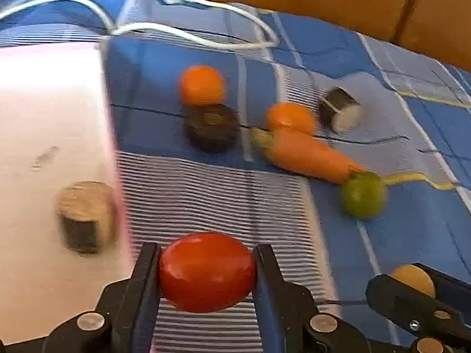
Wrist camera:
Since the red tomato seen at (206, 269) won't move, the carrot must go to the left in the image to meet it.
Sliding the red tomato seen at (206, 269) over to the green tomato seen at (365, 191) would move it in the image in this vertical direction: up.
Moving the green tomato seen at (365, 191) over to the red tomato seen at (206, 269) requires a horizontal shift in the frame to the left.
In image terms, the vertical direction the carrot must move to reach the orange fruit seen at (202, 83) is up.
In distance from the camera, the green tomato seen at (365, 191) compared with the red tomato seen at (206, 269) is farther.
The horizontal direction the green tomato seen at (365, 191) must move in the image to reach the orange fruit seen at (202, 83) is left.
